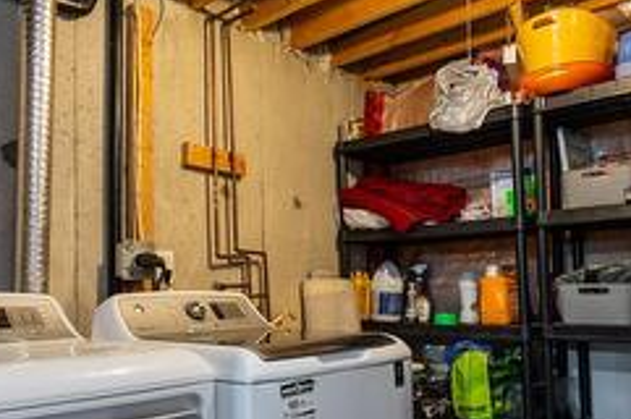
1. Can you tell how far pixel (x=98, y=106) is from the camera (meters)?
2.506 m
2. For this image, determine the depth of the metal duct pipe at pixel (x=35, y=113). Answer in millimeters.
2157 mm
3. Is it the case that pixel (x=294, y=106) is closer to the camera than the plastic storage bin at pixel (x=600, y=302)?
no
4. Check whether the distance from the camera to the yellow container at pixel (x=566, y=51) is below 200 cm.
no
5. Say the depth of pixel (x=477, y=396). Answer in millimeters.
2901 mm
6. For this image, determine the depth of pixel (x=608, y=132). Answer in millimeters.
3118 mm
